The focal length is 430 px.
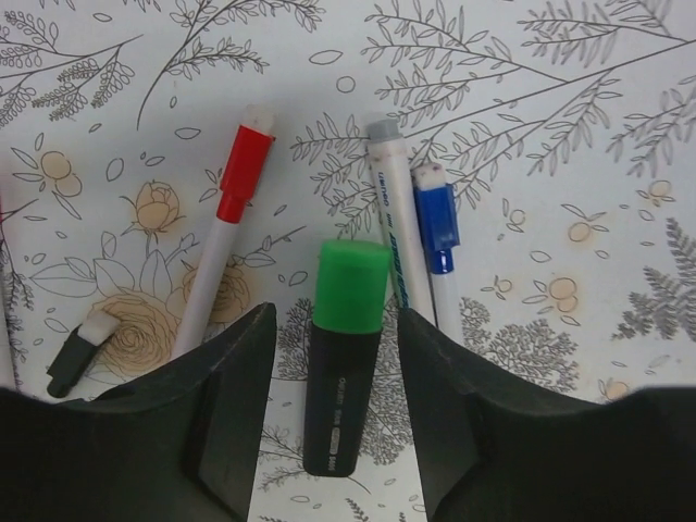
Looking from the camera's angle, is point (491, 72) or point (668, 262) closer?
point (491, 72)

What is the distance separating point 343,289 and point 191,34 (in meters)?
0.102

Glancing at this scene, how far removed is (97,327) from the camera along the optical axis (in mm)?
162

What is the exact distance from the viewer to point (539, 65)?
0.490ft

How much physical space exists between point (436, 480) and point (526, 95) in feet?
0.433

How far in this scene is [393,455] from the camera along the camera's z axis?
197 mm

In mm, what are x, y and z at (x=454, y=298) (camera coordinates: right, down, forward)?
(45, 13, 167)

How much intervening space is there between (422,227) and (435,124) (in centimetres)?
3.8

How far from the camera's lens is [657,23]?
14.6cm

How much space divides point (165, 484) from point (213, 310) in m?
0.115

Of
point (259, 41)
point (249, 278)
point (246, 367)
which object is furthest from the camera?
point (249, 278)

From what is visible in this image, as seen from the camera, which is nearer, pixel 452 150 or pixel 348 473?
pixel 452 150

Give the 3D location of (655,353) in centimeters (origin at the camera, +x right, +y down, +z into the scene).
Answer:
(13.9, 3.9, 18.5)

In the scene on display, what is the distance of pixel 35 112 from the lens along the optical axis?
0.489 feet

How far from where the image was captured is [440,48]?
147 mm

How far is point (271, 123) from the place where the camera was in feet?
0.466

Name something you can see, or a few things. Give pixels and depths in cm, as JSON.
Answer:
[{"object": "green cap", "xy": [351, 286], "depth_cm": 15.4}, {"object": "black marker", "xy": [339, 402], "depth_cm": 17.1}, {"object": "grey-ended white pen", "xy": [389, 207], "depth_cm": 15.3}, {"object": "blue-capped pen", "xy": [436, 218], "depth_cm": 15.1}, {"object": "red-capped white pen", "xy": [241, 174], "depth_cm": 14.5}]

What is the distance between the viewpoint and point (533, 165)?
159 millimetres
